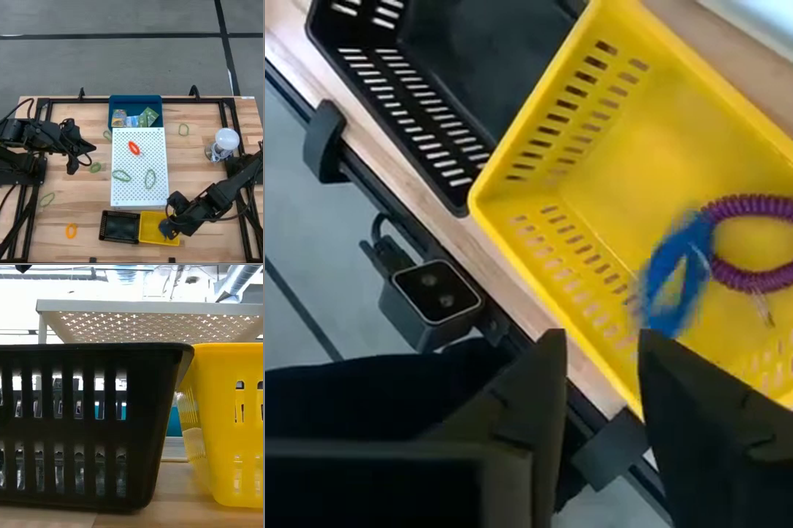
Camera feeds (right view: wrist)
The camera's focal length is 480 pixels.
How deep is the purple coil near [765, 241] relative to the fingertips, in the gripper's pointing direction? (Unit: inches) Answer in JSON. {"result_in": 4.2}
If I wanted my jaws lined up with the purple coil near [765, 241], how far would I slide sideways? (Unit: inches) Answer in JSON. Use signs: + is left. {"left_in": -3.2}
